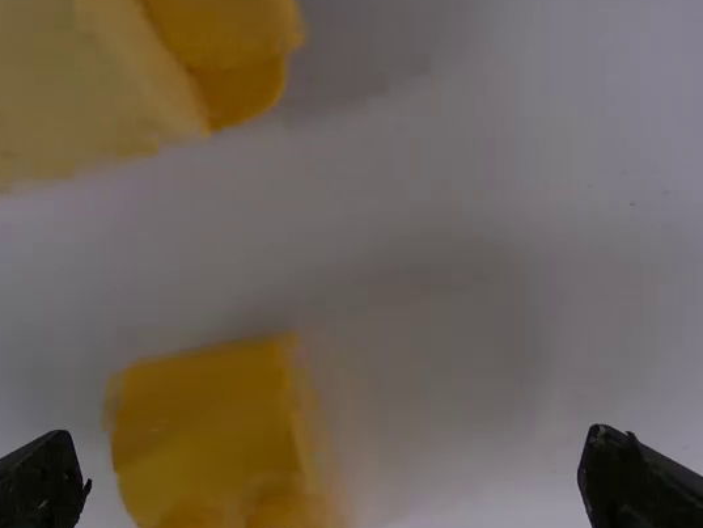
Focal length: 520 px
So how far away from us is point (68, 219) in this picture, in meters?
About 0.076 m.
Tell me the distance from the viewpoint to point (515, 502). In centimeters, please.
About 12.3 cm.
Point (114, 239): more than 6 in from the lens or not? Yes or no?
No.
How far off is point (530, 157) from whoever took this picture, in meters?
About 0.078 m.
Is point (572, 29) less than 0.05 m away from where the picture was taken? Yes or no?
No.
